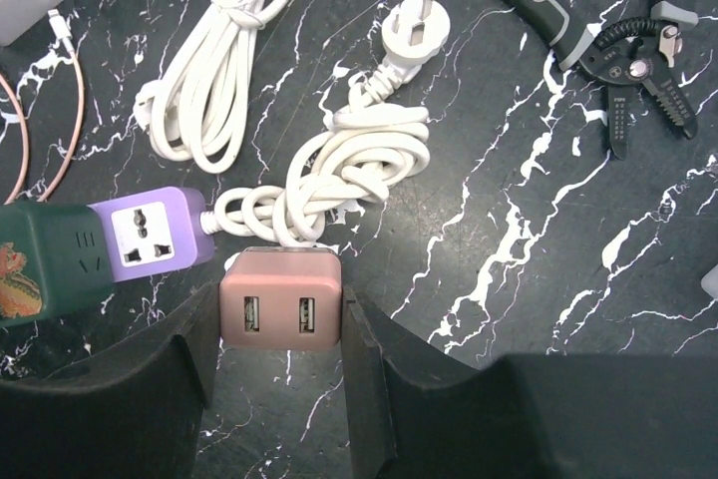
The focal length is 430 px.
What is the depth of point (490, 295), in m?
0.263
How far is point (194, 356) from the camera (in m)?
0.106
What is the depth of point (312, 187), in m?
0.232
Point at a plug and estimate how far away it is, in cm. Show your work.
Location: (158, 239)
Edges: (107, 243), (200, 221)
Apparent span = sqrt((200 - 107)^2 + (243 - 221)^2) = 96 px
True span: about 5.7 cm
Distance from the camera = focal length * true span / apparent span = 430 * 5.7 / 96 = 25.5 cm
